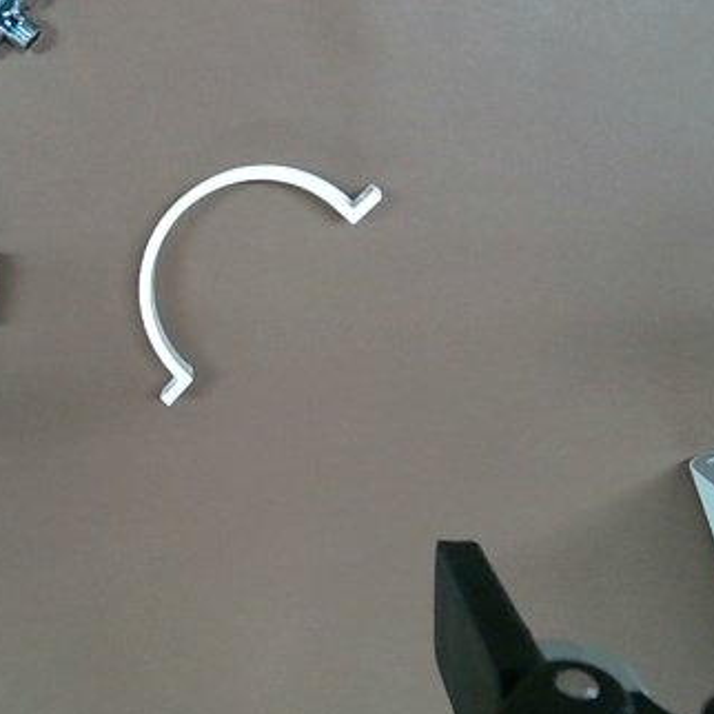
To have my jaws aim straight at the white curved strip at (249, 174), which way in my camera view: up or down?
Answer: up
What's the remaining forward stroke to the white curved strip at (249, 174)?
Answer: approx. 0.408 metres
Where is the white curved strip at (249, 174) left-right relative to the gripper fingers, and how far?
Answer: right 0.016 metres
